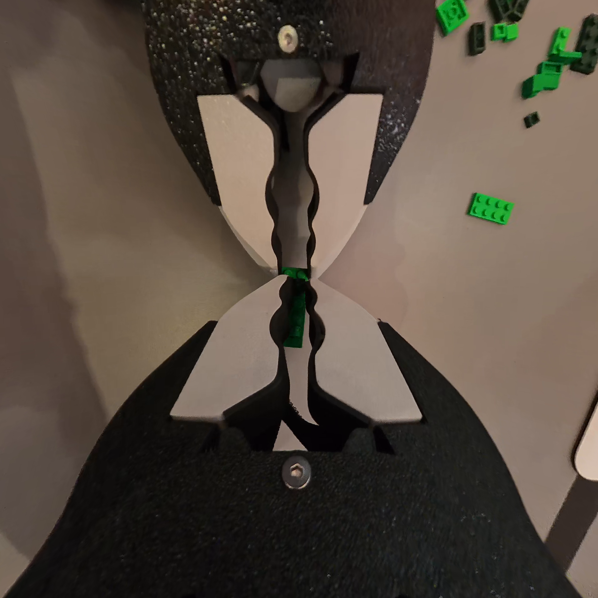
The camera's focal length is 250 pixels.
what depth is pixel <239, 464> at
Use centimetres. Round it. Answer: around 5 cm
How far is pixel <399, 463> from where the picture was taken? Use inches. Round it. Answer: around 2 in
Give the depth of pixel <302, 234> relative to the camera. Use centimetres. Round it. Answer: around 18 cm
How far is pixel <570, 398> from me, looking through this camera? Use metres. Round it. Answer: around 0.23 m
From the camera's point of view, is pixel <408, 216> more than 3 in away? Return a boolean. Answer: true
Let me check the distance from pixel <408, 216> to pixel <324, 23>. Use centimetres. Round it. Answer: around 14 cm
